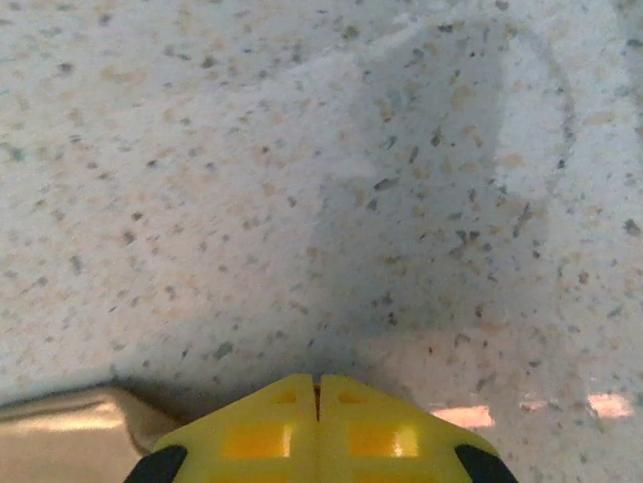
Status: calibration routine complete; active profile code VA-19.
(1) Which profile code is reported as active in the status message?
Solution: VA-19
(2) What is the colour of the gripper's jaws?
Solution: Yellow
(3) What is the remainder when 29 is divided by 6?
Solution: The remainder is 5.
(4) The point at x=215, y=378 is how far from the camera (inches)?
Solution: Approximately 4.7 in
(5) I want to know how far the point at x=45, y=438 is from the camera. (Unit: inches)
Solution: Approximately 5.5 in
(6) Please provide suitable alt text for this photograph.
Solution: A yellow gripper is positioned above a pale, speckled surface, with part of a tan object visible at the lower left.
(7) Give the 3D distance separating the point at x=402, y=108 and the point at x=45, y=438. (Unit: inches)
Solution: Approximately 5.9 in
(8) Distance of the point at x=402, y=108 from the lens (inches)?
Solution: Approximately 3.4 in
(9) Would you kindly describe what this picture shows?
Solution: The picture shows a light surface covered in small flecks, with a soft shadow across it, the tips of a yellow gripper at the bottom edge, and a smooth tan item partly visible in the lower left corner.
